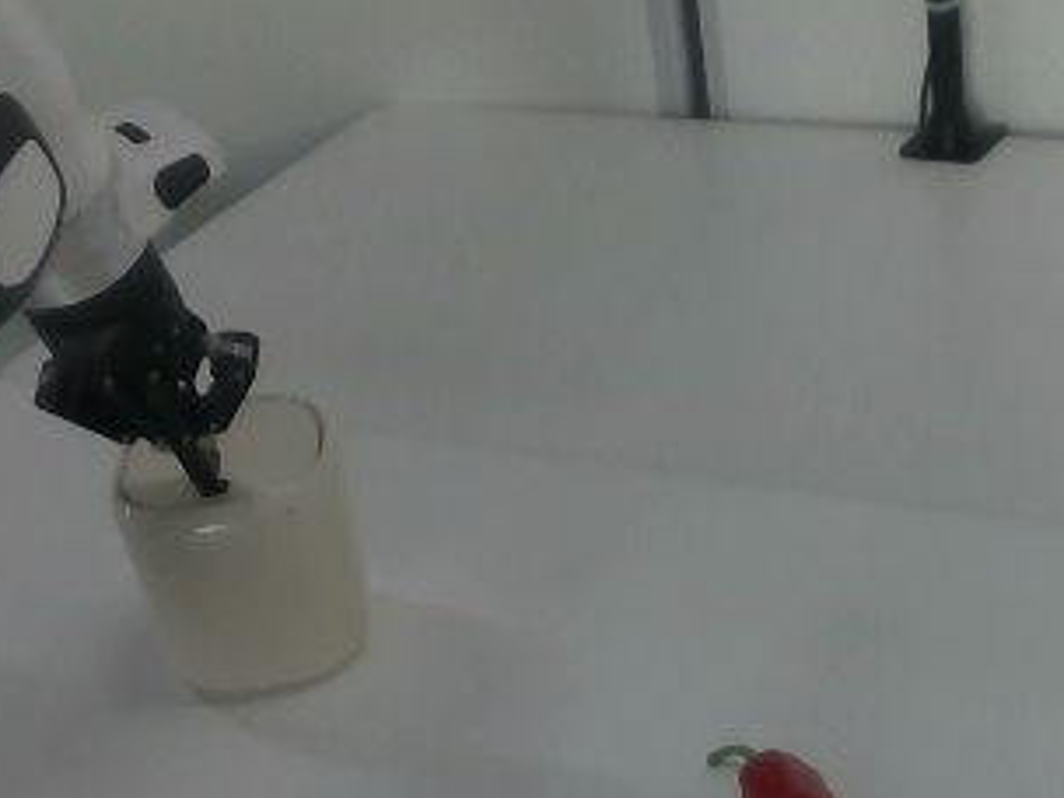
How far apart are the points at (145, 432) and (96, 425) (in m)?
0.027
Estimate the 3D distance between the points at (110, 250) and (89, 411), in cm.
14.7
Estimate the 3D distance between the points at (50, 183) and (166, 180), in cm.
10.1
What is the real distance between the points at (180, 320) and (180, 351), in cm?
2.0
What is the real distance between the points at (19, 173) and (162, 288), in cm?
16.3
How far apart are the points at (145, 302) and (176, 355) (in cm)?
5.0
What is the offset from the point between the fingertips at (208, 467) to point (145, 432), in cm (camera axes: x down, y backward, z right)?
-1.7, 4.4, -2.6
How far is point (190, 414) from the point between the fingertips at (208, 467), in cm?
6.1
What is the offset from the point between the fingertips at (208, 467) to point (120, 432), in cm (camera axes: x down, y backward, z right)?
-1.7, 4.4, -3.9
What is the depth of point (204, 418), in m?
1.177
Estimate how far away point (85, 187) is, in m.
1.019
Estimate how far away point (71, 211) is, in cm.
101.8
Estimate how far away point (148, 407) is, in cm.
116.4
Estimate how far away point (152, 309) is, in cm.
109.0
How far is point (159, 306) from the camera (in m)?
1.095
